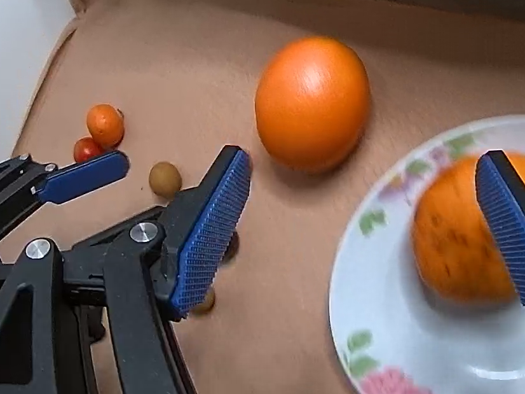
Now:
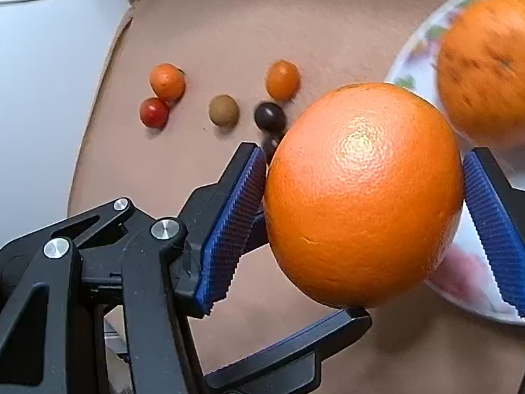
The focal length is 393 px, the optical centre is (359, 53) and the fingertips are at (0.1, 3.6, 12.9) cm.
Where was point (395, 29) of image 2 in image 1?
[367, 138]
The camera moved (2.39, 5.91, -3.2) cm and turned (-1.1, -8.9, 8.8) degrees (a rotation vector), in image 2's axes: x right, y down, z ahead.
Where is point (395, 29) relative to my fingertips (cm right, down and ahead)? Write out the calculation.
In image 1: (367, 138)
Lens distortion: small
With the camera's turn undone = (367, 138) rotated by (1.1, 8.9, -8.8) degrees = (441, 125)
Parallax in y = 125 - 29 = 96 px
Pixels from centre = 125 - 53 = 72 px
Depth = (focal length · move down - pixels from centre · move ahead) / parallax = (393 · 5.91 - 72 · (-3.2)) / 96 = (2322.63 - (-230.4)) / 96 = 2553.03 / 96 = 26.6 cm
Right of the camera = (x - centre x) · depth / focal length = (395 - 359) · 26.6 / 393 = 2.4 cm
Down from the camera = (y - centre y) · depth / focal length = (29 - 53) · 26.6 / 393 = -1.6 cm
From the fingertips = (right, down, depth) - fingertips = (2.4, -1.6, 26.6) - (0.1, 3.6, 12.9) = (2.3, -5.2, 13.7) cm
Would the fingertips close on that exact spot? no
